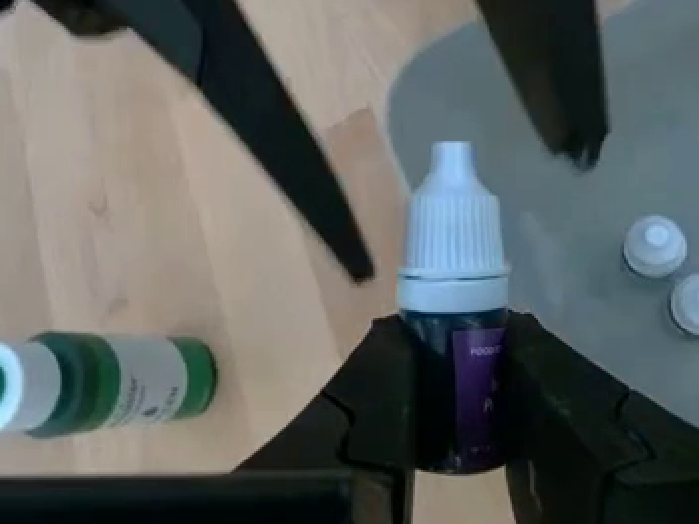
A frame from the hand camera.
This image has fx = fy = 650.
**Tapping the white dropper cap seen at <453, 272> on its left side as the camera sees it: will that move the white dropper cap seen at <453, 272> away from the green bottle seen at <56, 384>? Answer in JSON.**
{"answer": "yes"}

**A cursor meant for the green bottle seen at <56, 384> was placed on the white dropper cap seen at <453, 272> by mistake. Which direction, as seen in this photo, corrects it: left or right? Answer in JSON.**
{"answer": "left"}

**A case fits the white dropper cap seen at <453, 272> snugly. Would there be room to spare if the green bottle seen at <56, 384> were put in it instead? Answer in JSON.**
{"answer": "no"}

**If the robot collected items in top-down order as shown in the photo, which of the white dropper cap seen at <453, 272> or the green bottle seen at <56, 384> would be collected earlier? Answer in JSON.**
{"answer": "the white dropper cap"}

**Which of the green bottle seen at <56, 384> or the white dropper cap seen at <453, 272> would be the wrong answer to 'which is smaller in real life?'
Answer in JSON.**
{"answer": "the green bottle"}

